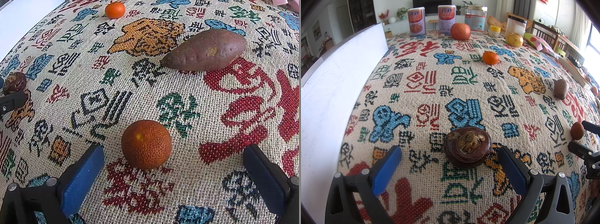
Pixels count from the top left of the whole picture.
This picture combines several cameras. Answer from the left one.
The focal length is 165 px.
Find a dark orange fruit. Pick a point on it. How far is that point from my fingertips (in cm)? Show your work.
Where the fingertips would meet: pixel (173, 144), depth ≈ 12.9 cm
Dark orange fruit: pixel (146, 144), depth ≈ 9.0 cm
Ahead = object depth - fingertip depth = 9.0 - 12.9 = -3.9 cm
Right of the fingertips ≈ -1.5 cm
Down from the fingertips ≈ -1.1 cm
Total distance = sqrt(ahead^2 + right^2 + down^2) = sqrt((-3.9)^2 + (-1.5)^2 + (-1.1)^2) = 4.3 cm
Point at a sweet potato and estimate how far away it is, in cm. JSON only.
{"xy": [206, 50], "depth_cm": 13.3}
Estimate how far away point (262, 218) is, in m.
0.078
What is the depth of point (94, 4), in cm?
29.1
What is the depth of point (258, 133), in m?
0.118
